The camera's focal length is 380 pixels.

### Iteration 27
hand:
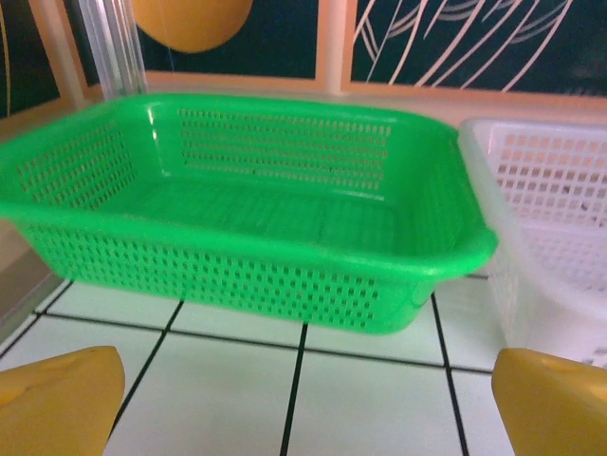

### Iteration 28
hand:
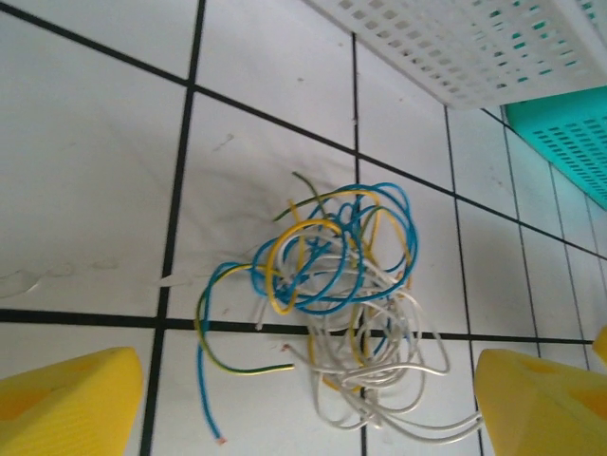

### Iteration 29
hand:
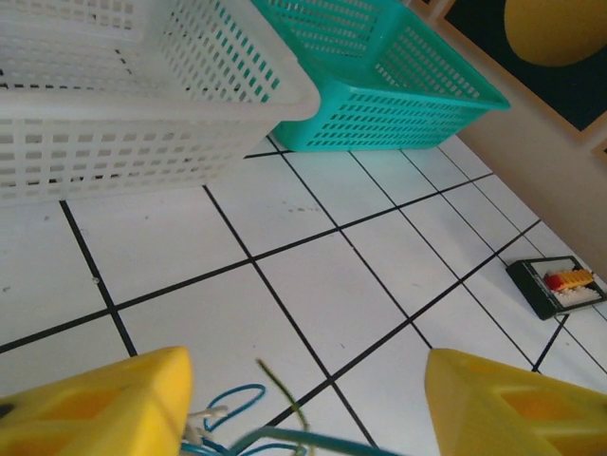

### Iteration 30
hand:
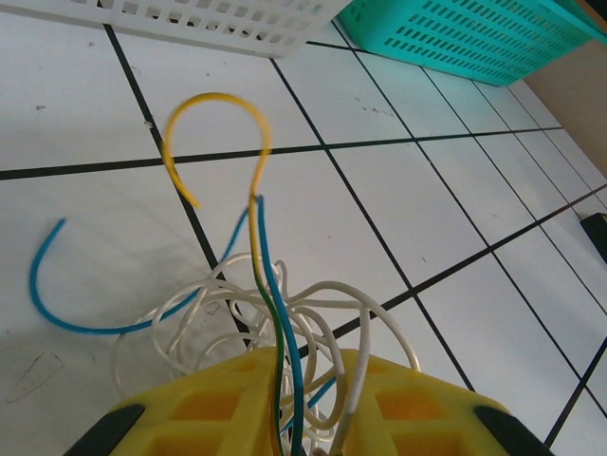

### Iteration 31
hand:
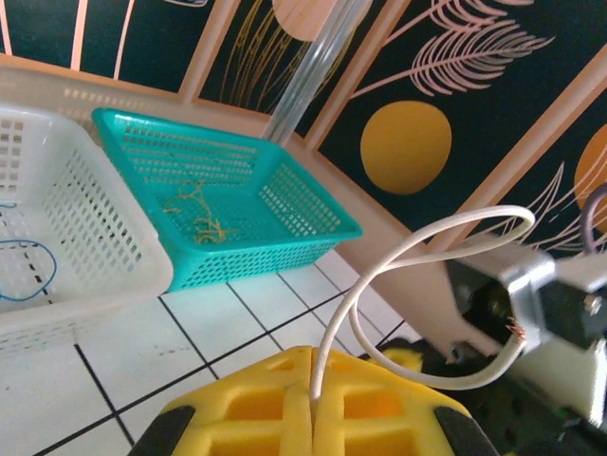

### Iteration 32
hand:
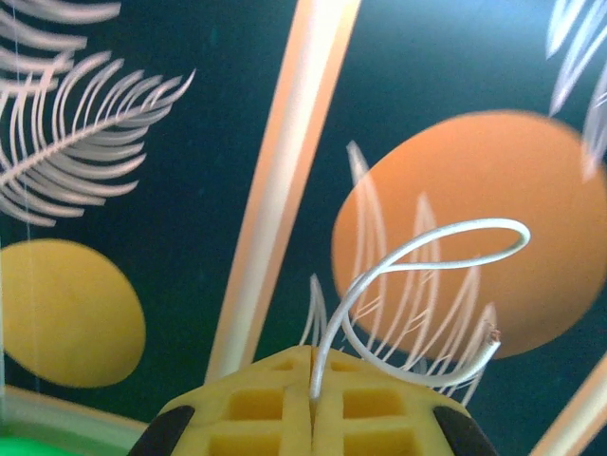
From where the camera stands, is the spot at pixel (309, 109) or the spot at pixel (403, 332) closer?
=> spot at pixel (309, 109)
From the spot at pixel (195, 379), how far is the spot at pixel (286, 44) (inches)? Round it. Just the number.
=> 13
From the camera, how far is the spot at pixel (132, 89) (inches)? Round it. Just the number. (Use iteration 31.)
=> 22
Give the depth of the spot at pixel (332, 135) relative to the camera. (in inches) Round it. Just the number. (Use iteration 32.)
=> 11
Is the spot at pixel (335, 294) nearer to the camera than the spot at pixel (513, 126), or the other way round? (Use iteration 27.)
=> spot at pixel (335, 294)
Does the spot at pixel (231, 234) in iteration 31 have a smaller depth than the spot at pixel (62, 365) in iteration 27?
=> no
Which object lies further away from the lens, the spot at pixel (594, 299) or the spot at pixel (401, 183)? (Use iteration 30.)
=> spot at pixel (594, 299)
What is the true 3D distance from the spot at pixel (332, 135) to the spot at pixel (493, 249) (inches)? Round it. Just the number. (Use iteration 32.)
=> 6
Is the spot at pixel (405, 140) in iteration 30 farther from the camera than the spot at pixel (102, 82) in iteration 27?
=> no
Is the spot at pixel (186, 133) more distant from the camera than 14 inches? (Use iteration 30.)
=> no
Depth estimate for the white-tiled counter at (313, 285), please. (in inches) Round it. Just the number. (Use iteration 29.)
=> 11
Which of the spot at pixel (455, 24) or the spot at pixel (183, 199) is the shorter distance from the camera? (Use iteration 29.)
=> spot at pixel (183, 199)
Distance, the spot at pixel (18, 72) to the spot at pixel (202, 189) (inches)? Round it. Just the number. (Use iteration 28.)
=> 3
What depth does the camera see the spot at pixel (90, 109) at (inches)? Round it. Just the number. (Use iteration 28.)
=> 5
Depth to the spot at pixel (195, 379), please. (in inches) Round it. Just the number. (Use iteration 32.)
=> 15
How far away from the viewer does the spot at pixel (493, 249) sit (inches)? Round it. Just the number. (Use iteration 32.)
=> 12
